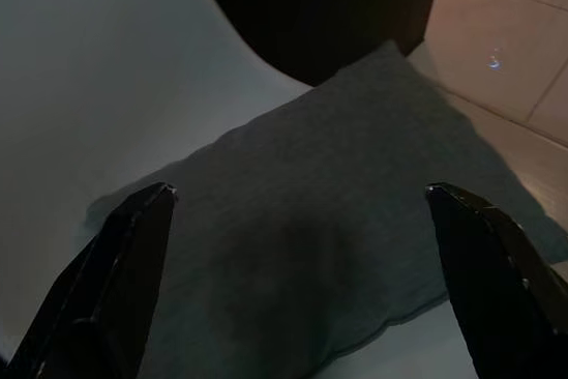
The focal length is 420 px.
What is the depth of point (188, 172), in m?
0.425
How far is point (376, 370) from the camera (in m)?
0.365
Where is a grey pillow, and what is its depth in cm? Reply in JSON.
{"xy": [303, 251], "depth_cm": 35.8}
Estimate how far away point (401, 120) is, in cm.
41.3
